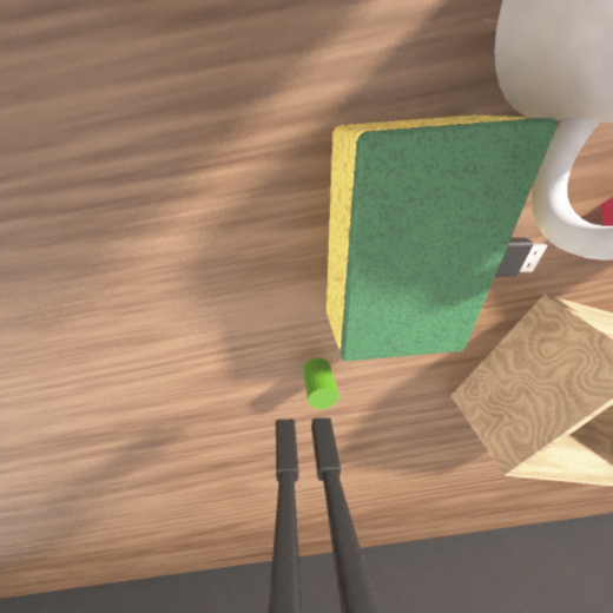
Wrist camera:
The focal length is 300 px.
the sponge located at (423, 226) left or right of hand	right
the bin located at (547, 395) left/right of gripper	right
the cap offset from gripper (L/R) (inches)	0.5 right
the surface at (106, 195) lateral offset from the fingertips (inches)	3.2 left
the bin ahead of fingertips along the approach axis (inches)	0.9
